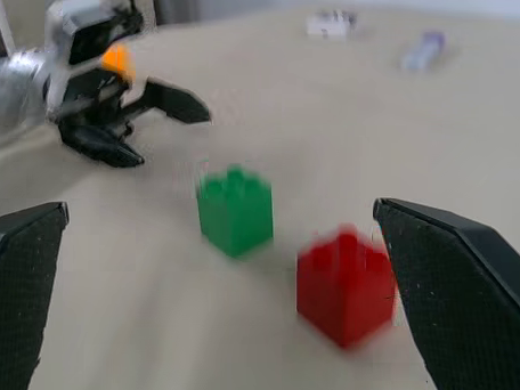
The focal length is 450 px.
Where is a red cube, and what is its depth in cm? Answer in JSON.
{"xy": [347, 283], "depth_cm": 18.0}
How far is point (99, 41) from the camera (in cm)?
35.6
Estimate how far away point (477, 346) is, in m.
0.068
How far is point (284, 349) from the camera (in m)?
0.202
